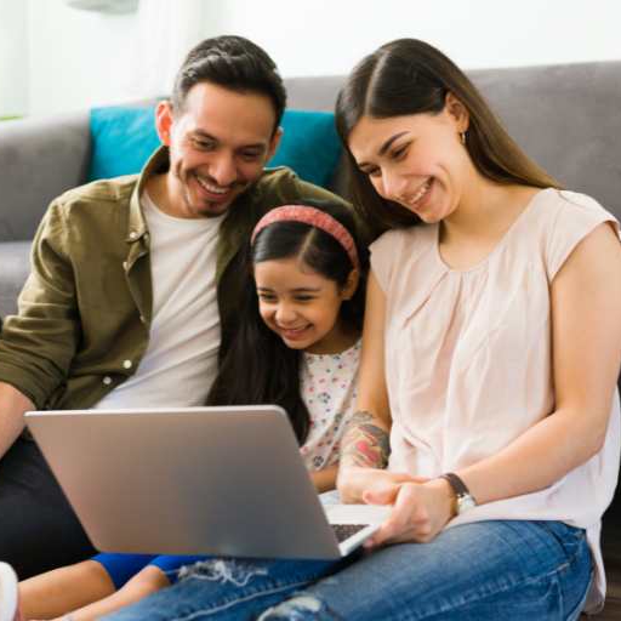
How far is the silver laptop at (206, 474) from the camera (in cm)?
105.9
